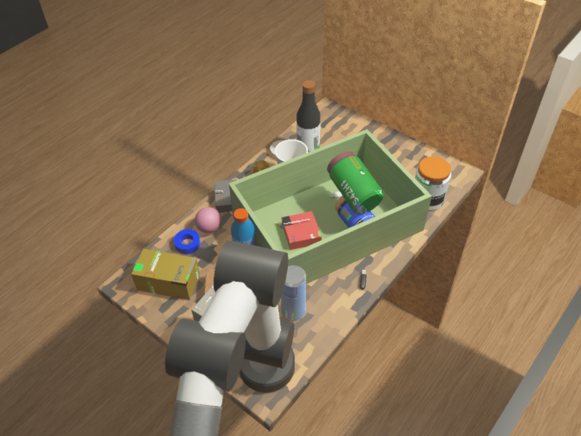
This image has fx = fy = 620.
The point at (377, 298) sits 1.4 meters from the camera.
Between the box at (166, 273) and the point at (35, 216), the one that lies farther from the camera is the point at (35, 216).
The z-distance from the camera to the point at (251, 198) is 1.5 meters.
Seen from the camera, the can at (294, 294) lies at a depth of 1.2 meters.
